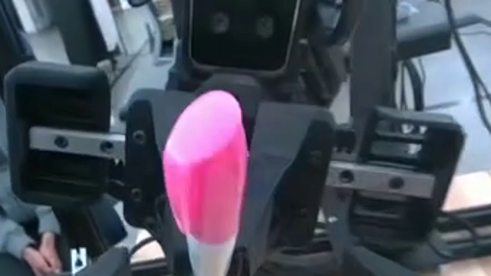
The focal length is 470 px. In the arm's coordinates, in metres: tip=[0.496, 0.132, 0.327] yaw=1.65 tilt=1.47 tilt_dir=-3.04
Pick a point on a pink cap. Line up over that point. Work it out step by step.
Pink cap: pixel (204, 166)
Spot straight below the gripper: below the image
Error right in the image ≈ 0.000 m
Error up in the image ≈ -0.018 m (measured parallel to the ground, though from here the point appears above the landing spot)
Image right, in the arm's axes = (cos(yaw), sin(yaw)) = (cos(1.65), sin(1.65)) = (-0.079, 0.997)
Image up, in the arm's axes = (-sin(yaw), cos(yaw)) = (-0.997, -0.079)
Move = error right · image right + error up · image up = 0.000 · (-0.079, 0.997) + (-0.018) · (-0.997, -0.079) = (0.018, 0.001) m
New position = tip + move = (0.496, 0.132) + (0.018, 0.001) = (0.514, 0.133) m
Distance to move = √(0.018² + 0.001²) = 0.018 m
Lined up to begin with (within 0.02 m)? 0.018 < 0.02, so yes
